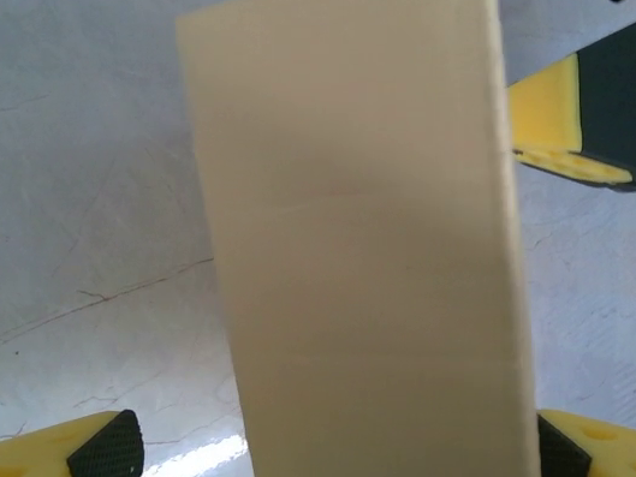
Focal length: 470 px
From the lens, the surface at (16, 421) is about 0.117 m away.
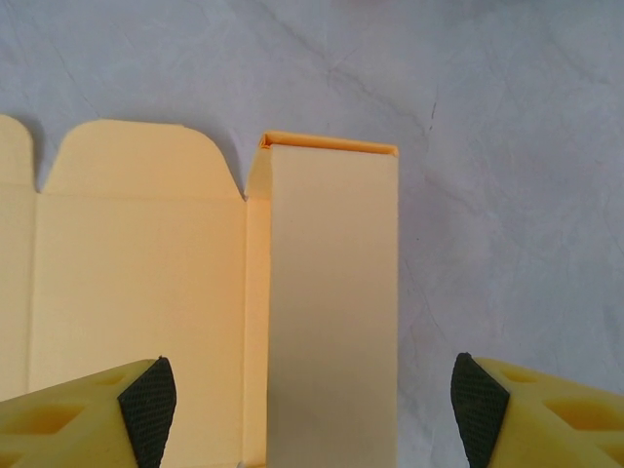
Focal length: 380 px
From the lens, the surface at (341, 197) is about 0.110 m away.
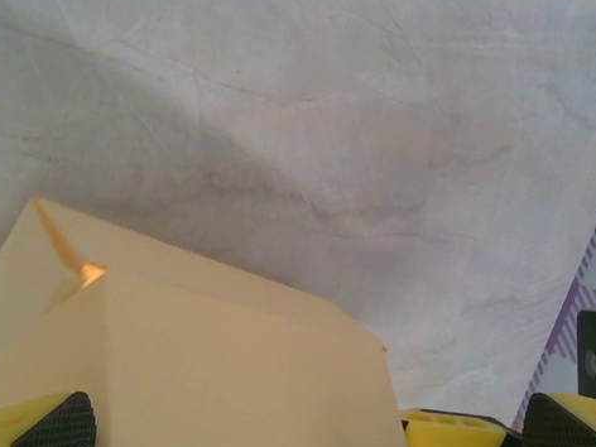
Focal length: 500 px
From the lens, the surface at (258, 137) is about 0.212 m away.
